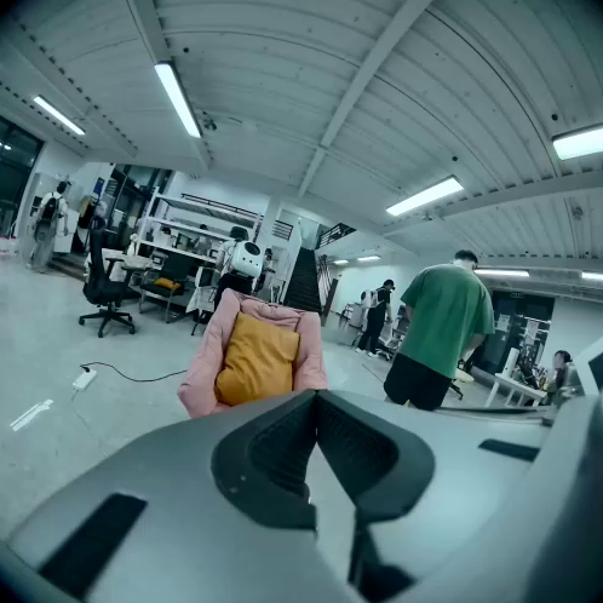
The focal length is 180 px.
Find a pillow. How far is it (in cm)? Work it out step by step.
Location: (262, 351)
Endpoints: (225, 355), (292, 377)
Apparent size = sqrt((292 - 225)^2 + (377 - 355)^2) = 71 px
True size ≈ 33.7 cm
Depth = focal length * true size / apparent size = 180 * 33.7 / 71 = 85.4 cm
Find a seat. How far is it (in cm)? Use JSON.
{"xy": [197, 390], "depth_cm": 52.7}
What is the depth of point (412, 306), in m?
1.13
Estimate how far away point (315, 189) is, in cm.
318.2
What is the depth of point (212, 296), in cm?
215.5
